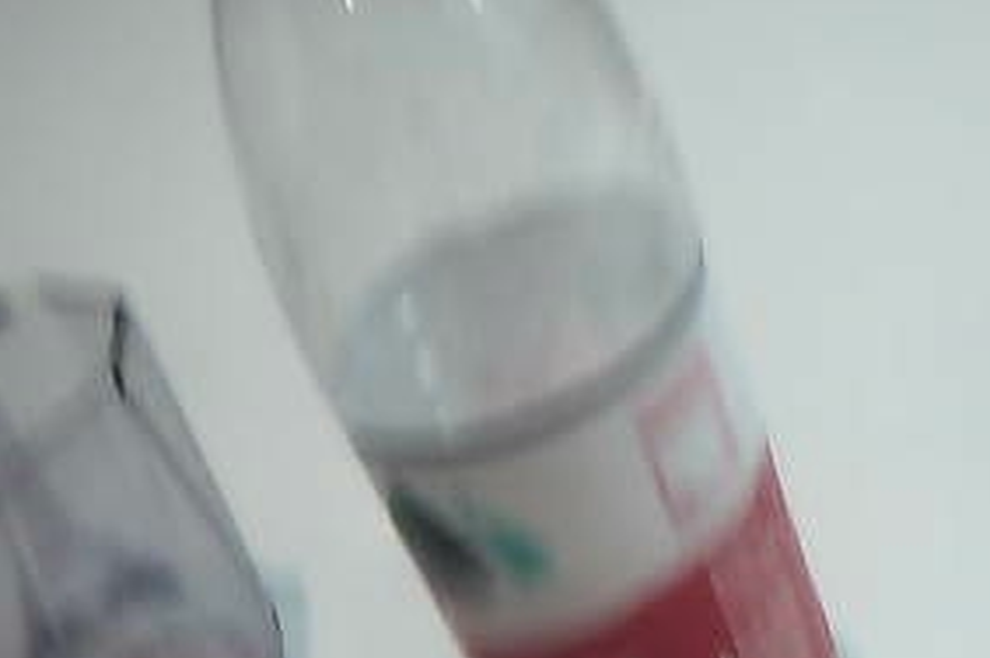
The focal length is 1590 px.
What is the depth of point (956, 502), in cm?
37.4
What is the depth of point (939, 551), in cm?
36.3
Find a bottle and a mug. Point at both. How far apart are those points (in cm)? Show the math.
Bottle: at (533, 393), depth ~ 22.8 cm
Mug: at (43, 572), depth ~ 32.0 cm
Offset in the image plane ~ 11.3 cm
Depth offset = 32.0 - 22.8 = 9.2 cm
Total distance = sqrt(offset in the image plane**2 + depth offset**2) = sqrt(11.3**2 + 9.2**2) = 14.6 cm
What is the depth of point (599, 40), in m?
0.23
